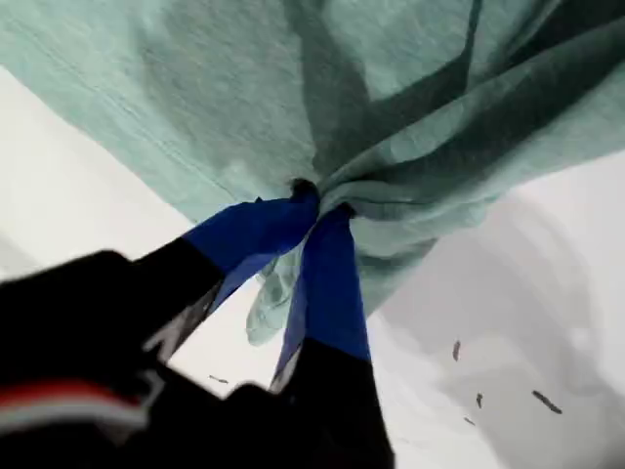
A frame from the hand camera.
The scene depth at the spot at pixel (440, 289) is 6.4 inches.
Measured from the camera, the spot at pixel (14, 139) is 7.6 inches away.
Of the spot at pixel (564, 252) and the spot at pixel (256, 358), the camera is farther from the spot at pixel (256, 358).
The range from the camera to the spot at pixel (400, 299) is 6.8 inches.
The photo places the spot at pixel (512, 283) at a depth of 6.0 inches.
